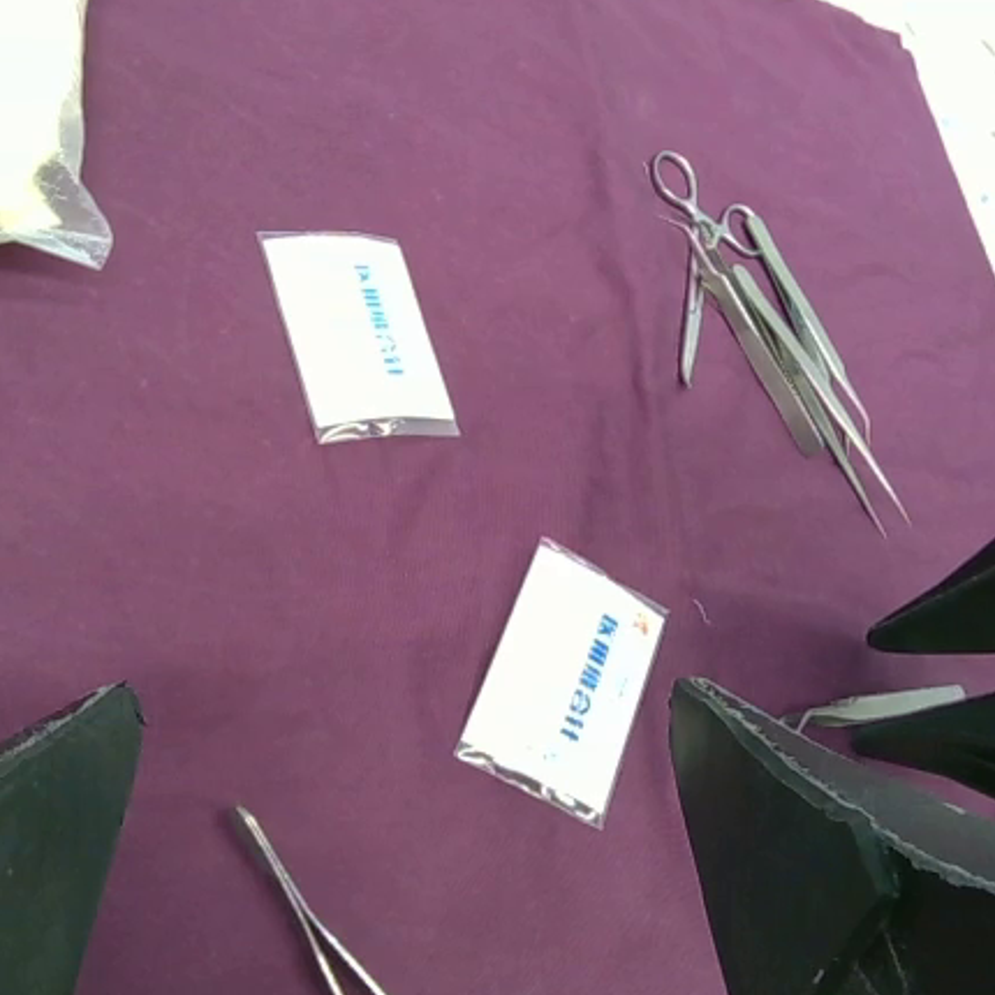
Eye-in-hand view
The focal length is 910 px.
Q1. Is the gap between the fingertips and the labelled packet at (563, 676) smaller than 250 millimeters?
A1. Yes.

